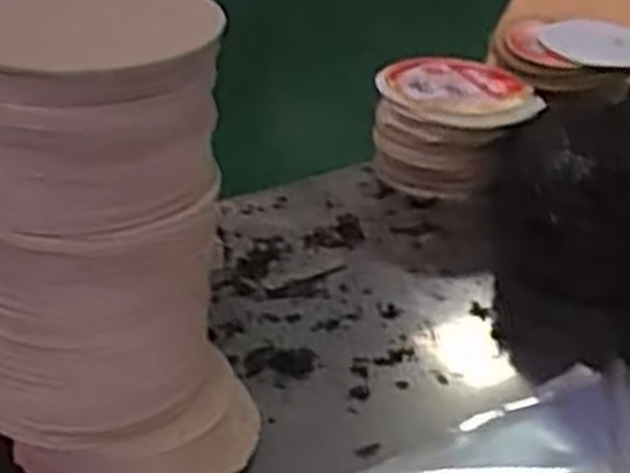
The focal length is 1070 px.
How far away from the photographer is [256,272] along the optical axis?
98.0 cm

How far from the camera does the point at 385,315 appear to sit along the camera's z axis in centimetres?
91.9

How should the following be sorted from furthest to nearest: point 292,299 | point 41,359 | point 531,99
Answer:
1. point 531,99
2. point 292,299
3. point 41,359

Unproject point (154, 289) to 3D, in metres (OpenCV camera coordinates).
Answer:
(-0.095, 0.032, 0.634)

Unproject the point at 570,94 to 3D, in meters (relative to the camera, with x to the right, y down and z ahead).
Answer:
(0.254, -0.141, 1.076)

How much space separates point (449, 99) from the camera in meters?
1.111

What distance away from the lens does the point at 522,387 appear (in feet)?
2.728

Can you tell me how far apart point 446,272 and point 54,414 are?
1.426 ft

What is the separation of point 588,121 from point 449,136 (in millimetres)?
152

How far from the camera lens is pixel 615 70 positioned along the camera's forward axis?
3.588ft

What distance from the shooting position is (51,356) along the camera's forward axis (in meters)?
0.640

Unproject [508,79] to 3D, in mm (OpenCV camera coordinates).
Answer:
(202, -164, 1130)

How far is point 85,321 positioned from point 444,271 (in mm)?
440

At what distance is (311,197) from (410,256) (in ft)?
0.458

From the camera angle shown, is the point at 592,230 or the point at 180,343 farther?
the point at 592,230

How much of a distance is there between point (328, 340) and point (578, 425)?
22.1 centimetres

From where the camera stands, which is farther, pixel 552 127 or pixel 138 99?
pixel 552 127

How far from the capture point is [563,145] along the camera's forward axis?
3.170 ft

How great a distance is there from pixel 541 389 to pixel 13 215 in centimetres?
43.0

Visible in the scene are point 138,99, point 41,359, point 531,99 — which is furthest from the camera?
point 531,99

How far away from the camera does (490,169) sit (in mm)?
1077

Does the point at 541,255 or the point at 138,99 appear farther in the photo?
the point at 541,255

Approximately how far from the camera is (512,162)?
105.9 cm
